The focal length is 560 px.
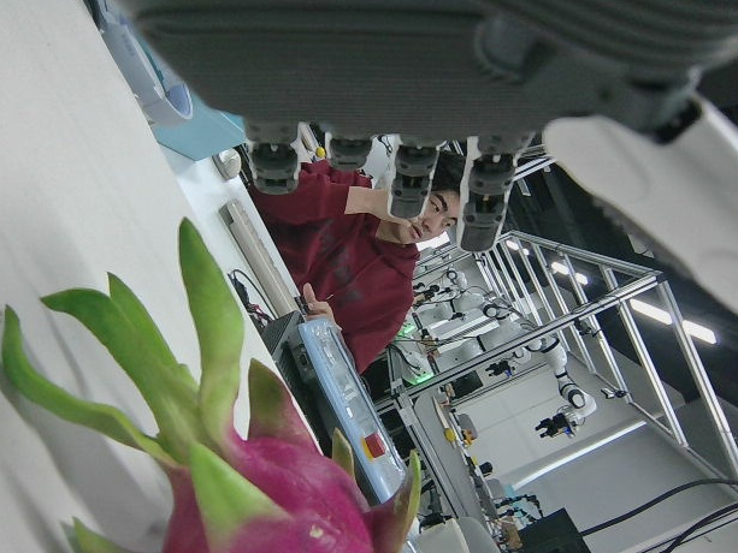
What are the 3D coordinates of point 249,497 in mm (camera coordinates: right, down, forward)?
(-42, 78, 196)

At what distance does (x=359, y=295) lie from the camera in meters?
1.406

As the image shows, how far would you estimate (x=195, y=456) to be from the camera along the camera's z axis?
18.9 centimetres

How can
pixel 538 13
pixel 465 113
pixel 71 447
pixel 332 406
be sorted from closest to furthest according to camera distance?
pixel 538 13 < pixel 465 113 < pixel 71 447 < pixel 332 406

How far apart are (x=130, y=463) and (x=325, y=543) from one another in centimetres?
11.7

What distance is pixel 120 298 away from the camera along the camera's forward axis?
0.835 ft

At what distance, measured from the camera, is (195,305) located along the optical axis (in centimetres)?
21.2

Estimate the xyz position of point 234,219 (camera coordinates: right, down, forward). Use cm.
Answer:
(-22.6, -9.6, 93.2)

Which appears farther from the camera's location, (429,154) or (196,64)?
(429,154)

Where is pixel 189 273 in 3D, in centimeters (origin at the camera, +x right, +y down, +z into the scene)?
(-6.7, -0.1, 20.7)

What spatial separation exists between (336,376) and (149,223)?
1.195 ft

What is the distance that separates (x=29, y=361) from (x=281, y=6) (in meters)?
0.226

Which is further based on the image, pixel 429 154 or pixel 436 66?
pixel 429 154

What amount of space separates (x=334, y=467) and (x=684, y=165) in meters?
0.211

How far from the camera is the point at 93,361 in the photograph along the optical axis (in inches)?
11.12

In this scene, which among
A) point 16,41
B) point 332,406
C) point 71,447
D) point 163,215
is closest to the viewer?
point 71,447

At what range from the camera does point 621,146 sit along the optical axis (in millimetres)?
82

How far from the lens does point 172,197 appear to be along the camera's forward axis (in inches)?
19.56

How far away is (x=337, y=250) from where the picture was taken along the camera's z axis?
4.542 feet

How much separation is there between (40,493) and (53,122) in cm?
24.3

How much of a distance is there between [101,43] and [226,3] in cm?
51.8

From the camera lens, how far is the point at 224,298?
0.215 m
